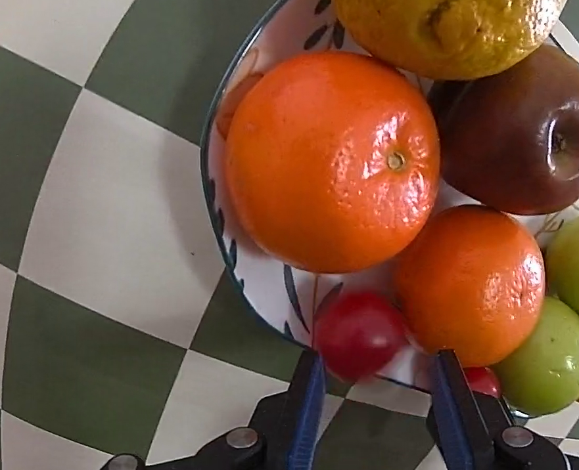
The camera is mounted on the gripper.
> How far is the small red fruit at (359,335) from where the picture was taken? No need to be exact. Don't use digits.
Twelve centimetres
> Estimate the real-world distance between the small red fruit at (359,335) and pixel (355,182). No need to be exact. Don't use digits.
Five centimetres
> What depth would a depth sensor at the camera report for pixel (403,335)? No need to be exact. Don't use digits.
Thirteen centimetres
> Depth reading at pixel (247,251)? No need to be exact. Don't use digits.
Twelve centimetres
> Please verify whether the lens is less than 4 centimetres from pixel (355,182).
Nope
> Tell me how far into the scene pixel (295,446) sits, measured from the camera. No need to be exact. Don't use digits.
Eight centimetres
